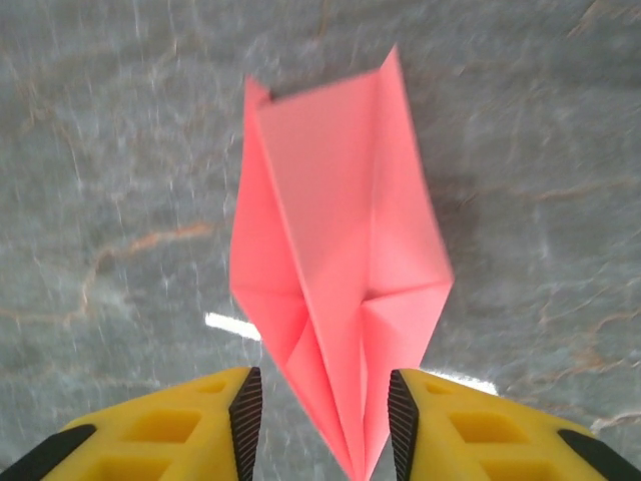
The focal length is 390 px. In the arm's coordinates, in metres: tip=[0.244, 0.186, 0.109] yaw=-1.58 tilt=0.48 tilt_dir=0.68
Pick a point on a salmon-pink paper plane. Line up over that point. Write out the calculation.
Salmon-pink paper plane: at (342, 273)
Where the gripper would land: (384, 301)
Offset right in the picture ≈ -0.017 m
Offset up in the picture ≈ 0.013 m
Picture right, in the arm's axes = (cos(yaw), sin(yaw)) = (cos(-1.58), sin(-1.58)) = (-0.009, -1.000)
Picture up, in the arm's axes = (-sin(yaw), cos(yaw)) = (1.000, -0.009)
Move = offset right × picture right + offset up × picture up = -0.017 × (-0.009, -1.000) + 0.013 × (1.000, -0.009) = (0.013, 0.017) m
New position = tip + move = (0.244, 0.186) + (0.013, 0.017) = (0.257, 0.203) m
Distance to move = √(0.013² + 0.017²) = 0.021 m
Lined up before moving (within 0.02 m)? 0.021 ≥ 0.02, so no
